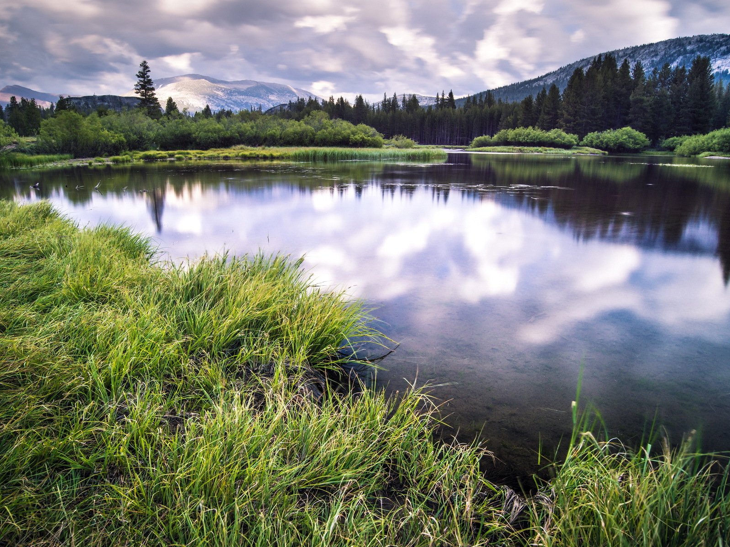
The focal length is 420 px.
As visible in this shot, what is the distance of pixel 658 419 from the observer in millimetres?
3443

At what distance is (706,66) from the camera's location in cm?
6694

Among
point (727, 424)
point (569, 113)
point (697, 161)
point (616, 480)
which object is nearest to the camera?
point (616, 480)

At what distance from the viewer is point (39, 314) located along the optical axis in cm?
346

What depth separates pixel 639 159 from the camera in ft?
150

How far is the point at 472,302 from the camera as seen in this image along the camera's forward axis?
5.98 metres

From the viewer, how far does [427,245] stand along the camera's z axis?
30.7ft

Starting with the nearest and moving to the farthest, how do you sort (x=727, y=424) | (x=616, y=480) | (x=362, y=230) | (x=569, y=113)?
1. (x=616, y=480)
2. (x=727, y=424)
3. (x=362, y=230)
4. (x=569, y=113)

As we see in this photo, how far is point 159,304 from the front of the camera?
3916mm

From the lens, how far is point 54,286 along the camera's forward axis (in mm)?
4307

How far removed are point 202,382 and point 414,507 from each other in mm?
1660

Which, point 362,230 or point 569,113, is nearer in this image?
point 362,230

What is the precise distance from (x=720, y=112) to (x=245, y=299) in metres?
89.9

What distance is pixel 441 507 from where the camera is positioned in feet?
7.65

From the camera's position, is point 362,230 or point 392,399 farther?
point 362,230

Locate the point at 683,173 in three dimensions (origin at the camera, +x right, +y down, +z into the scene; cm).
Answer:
(1843, -583, 2608)

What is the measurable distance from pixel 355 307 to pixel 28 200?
14602 millimetres

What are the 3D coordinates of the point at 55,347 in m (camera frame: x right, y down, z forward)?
(-2.26, 0.54, 2.95)

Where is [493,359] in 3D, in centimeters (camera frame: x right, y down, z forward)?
(127, 86, 435)

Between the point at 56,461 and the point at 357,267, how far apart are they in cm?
566

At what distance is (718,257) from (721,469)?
6.91m

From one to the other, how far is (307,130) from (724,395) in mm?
62399

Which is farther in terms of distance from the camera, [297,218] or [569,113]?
[569,113]
